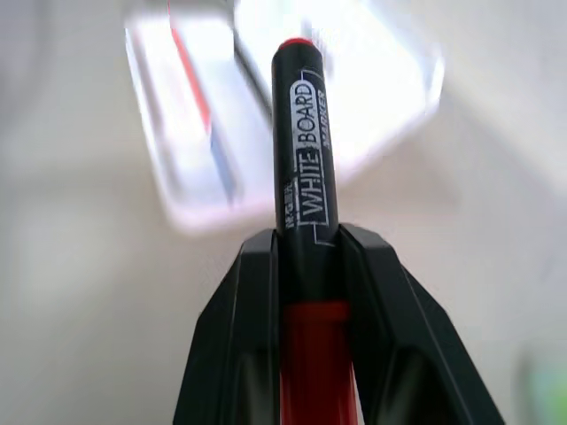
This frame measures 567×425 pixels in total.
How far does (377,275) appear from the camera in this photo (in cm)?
6.7

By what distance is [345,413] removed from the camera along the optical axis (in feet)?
0.241

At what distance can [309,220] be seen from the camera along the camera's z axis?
88 millimetres

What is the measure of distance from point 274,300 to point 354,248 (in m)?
0.023

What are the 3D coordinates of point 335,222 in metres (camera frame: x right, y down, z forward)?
(0.015, 0.003, 0.091)

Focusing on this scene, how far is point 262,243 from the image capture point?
3.31 inches

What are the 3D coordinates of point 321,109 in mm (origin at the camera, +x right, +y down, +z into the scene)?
(13, -31, 106)

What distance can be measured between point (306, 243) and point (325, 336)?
0.022 metres

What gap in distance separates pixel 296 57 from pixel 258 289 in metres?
0.078

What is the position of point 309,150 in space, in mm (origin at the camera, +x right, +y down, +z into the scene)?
(9, -17, 98)

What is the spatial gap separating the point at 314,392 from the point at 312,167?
5.5cm

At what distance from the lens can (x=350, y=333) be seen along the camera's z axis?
0.076m

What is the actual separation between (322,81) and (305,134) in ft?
0.078

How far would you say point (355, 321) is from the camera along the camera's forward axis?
0.238 ft

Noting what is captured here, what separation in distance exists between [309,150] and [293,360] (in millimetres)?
54

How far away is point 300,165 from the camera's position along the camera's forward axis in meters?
0.096

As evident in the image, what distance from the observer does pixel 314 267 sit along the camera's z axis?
82 millimetres

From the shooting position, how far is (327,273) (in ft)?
0.268
